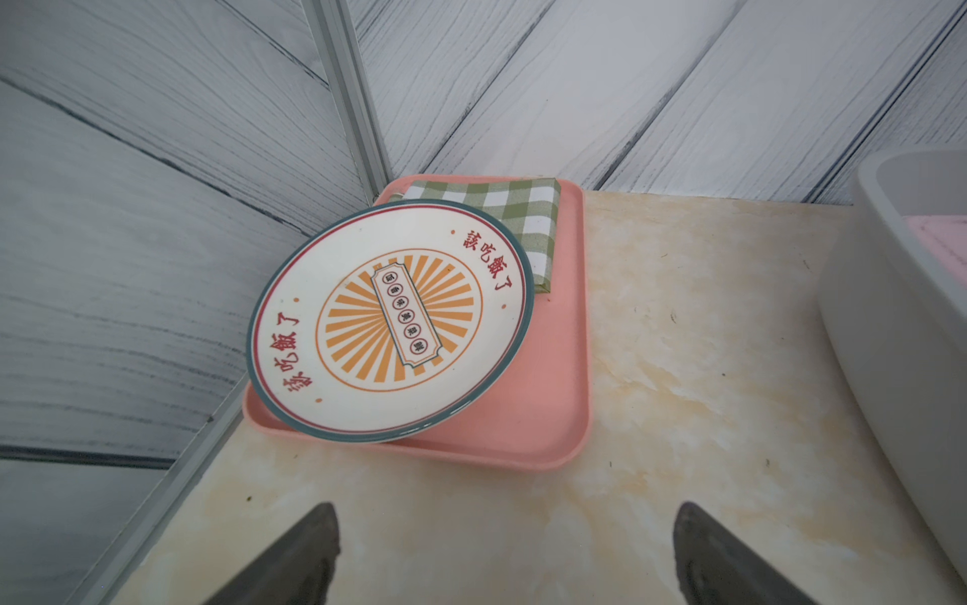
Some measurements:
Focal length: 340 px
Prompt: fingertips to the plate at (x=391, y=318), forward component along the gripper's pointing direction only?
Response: 16.1 centimeters.

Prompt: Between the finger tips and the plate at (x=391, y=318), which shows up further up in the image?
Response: The plate at (x=391, y=318) is further up in the image.

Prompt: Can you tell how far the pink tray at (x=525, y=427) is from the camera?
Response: It's about 20.4 centimeters away.

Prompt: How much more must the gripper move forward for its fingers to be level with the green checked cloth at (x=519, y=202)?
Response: Something like 28.6 centimeters.

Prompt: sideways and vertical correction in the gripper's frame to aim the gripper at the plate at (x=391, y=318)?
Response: Aligning the claw with the plate at (x=391, y=318) in the tool frame takes 7.6 centimeters to the left and 2.6 centimeters down.

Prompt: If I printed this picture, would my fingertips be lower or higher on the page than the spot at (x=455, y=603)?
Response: In the picture, the fingertips appear higher than the spot at (x=455, y=603).

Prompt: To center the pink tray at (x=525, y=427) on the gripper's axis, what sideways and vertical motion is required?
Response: It's 1.9 centimeters to the right and 5.9 centimeters down.

